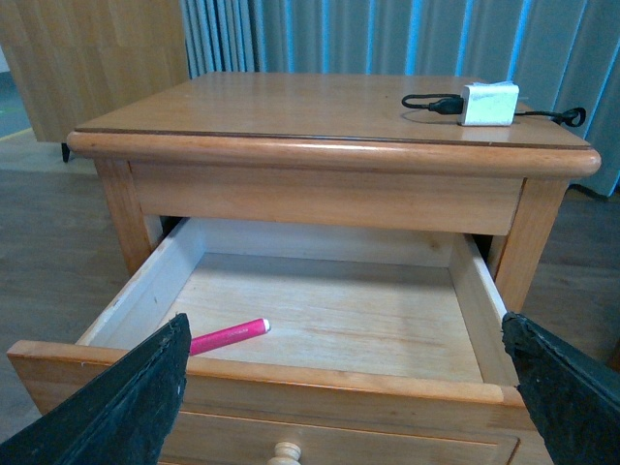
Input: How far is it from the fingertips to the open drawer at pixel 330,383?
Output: 14.6cm.
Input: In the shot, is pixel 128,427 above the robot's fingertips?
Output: No.
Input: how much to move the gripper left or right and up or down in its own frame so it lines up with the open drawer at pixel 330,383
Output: 0.4cm to the right, then 12.2cm down.
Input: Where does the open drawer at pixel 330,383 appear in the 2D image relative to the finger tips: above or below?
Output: Below.
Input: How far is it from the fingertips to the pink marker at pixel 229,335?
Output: 31.5cm.
